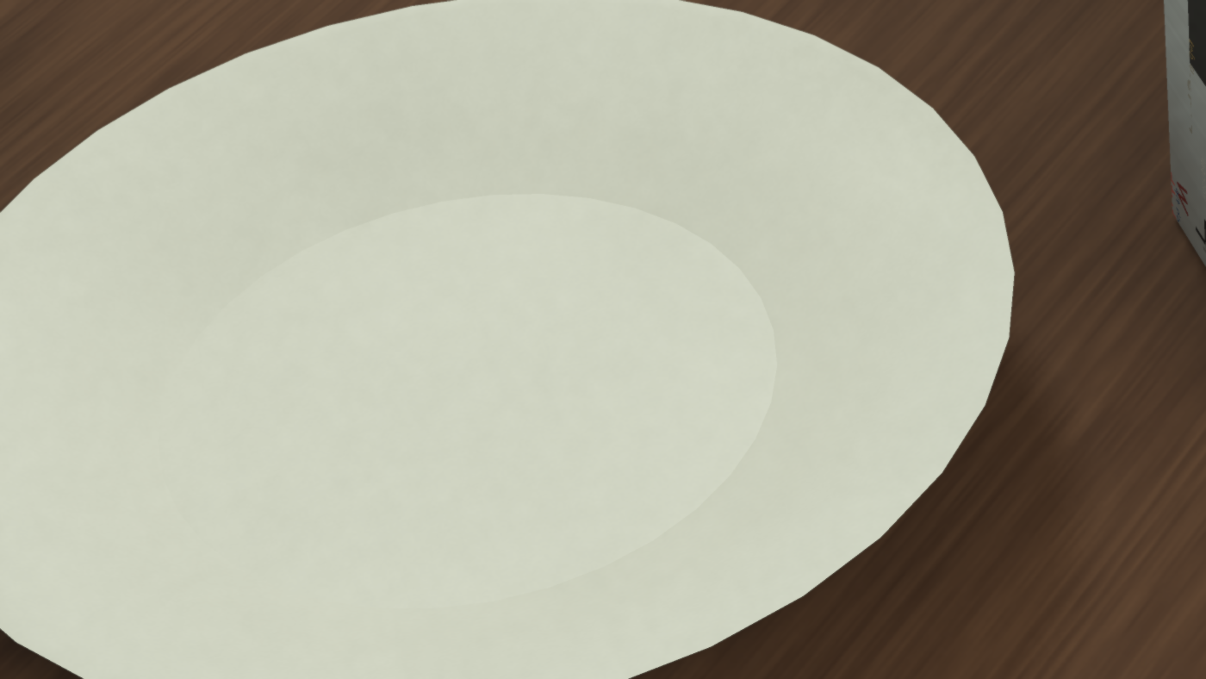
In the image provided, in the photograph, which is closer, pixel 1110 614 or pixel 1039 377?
pixel 1110 614

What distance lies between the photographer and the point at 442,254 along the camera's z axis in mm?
571

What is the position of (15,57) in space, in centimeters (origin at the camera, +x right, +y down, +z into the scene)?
(-11.6, -5.6, 64.6)

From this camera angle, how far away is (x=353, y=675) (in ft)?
1.57

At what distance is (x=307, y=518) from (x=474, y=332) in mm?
49

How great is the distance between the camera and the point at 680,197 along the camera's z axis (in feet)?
1.87

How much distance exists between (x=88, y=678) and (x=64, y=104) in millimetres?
181

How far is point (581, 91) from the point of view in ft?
1.93

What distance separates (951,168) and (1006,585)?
82mm

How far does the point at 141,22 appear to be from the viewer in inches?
25.56

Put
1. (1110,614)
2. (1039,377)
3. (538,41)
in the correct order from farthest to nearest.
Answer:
1. (538,41)
2. (1039,377)
3. (1110,614)

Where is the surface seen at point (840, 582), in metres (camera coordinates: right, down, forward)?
(0.036, 0.037, 0.501)

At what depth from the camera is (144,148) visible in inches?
23.03

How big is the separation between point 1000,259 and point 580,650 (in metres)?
0.10

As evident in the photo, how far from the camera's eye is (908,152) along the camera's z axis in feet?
1.81

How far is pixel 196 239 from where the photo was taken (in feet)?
1.89

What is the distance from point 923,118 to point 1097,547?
0.300 feet

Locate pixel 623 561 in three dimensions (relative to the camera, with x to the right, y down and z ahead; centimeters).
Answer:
(0.3, 3.4, 50.4)

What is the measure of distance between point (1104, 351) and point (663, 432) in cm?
7.3

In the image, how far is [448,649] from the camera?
48.6 cm

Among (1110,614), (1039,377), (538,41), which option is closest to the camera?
(1110,614)

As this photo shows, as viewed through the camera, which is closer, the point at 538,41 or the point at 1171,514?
the point at 1171,514
